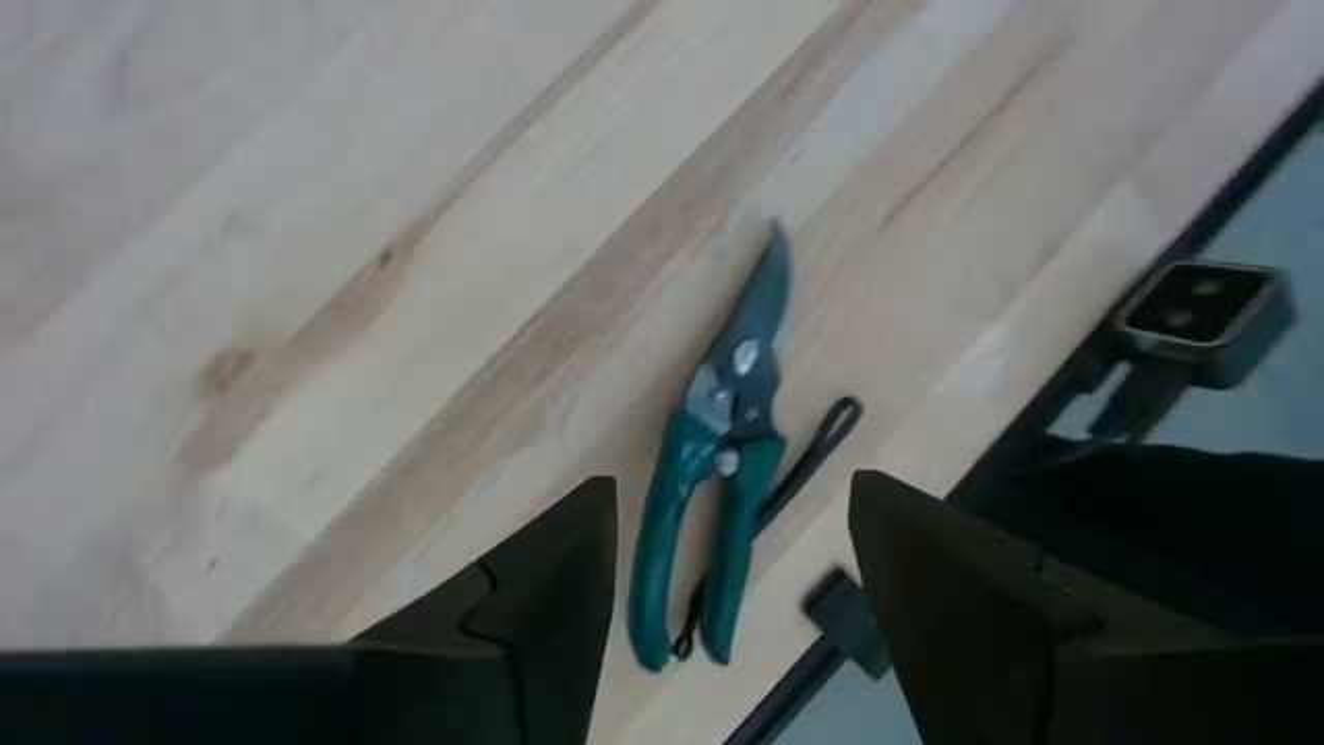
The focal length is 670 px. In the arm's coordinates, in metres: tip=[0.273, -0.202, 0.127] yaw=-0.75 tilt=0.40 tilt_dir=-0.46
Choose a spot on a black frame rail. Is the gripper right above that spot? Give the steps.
Black frame rail: at (1058, 396)
Spot straight below the gripper: (555, 352)
Error right in the image ≈ 0.230 m
Error up in the image ≈ -0.036 m
Image right, in the arm's axes = (cos(yaw), sin(yaw)) = (cos(-0.75), sin(-0.75)) = (0.732, -0.682)
Image up, in the arm's axes = (-sin(yaw), cos(yaw)) = (0.682, 0.732)
Move = error right · image right + error up · image up = 0.230 · (0.732, -0.682) + (-0.036) · (0.682, 0.732) = (0.144, -0.183) m
Target = tip + move = (0.273, -0.202) + (0.144, -0.183) = (0.417, -0.385) m
Distance to move = √(0.144² + (-0.183)²) = 0.233 m
Lined up (within 0.02 m)? 0.233 ≥ 0.02, so no
